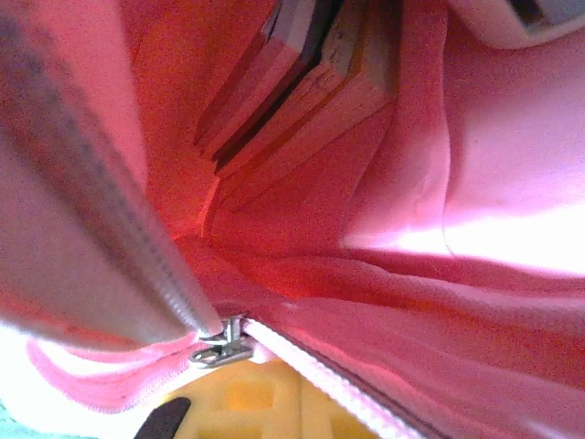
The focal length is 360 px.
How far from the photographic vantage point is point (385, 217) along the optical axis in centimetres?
12.8

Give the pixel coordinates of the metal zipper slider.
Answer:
(218,347)

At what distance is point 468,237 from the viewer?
112 mm

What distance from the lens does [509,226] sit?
0.106m

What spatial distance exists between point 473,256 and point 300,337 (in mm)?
63

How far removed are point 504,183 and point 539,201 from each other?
11mm

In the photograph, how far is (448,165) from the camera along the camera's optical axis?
115mm

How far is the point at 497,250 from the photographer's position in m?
0.108

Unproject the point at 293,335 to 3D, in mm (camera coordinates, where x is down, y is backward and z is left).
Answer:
(28, -87, 0)

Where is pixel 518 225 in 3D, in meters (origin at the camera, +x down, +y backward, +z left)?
(0.002, -0.105, -0.066)

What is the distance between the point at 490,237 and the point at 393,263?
3.2cm

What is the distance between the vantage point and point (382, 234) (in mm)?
129

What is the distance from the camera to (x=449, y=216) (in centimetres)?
11.4

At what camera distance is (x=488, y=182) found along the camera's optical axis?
0.109 metres
